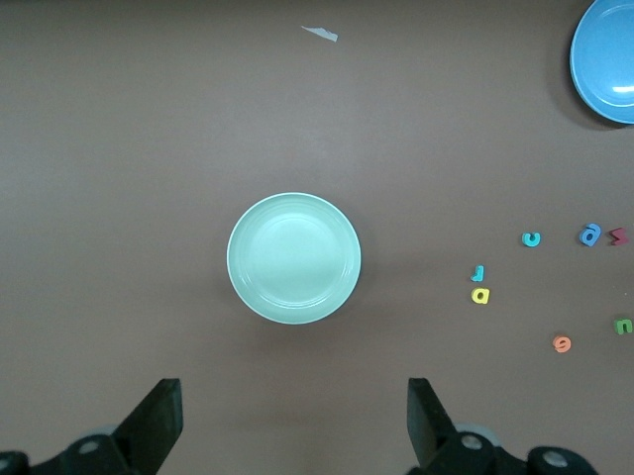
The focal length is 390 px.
- depth of the surface at <617, 104>
a: 56.5 centimetres
b: 30.7 centimetres
- a
- How far are the surface at <87, 143> and the surface at <617, 104> from each other?
a: 79.1 centimetres
b: 39.4 centimetres
- a
- what depth is the surface at <403, 131> at
a: 82.8 centimetres
b: 57.3 centimetres
c: 39.7 centimetres
- b
- What's the range from the camera to the surface at <54, 405>?
a: 19.4 centimetres
b: 61.5 centimetres
c: 109.7 centimetres
d: 34.5 centimetres
- b
- Distance of the surface at <87, 143> from the lens?
a: 56.8 centimetres
b: 28.1 centimetres
c: 13.9 centimetres
d: 6.9 centimetres
- a
